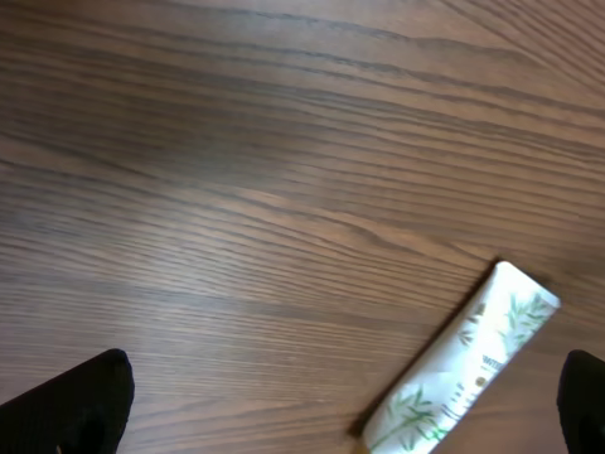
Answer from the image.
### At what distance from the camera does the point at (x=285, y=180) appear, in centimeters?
It's 22.5 cm away.

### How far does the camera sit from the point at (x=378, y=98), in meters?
Estimated at 0.213 m.

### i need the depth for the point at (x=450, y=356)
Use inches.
I'd estimate 12.4 in.

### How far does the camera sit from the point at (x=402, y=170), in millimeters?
It's roughly 238 mm from the lens.

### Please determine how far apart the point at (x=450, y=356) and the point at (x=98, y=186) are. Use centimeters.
They're about 27.0 cm apart.

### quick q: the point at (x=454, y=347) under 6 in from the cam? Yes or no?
No.

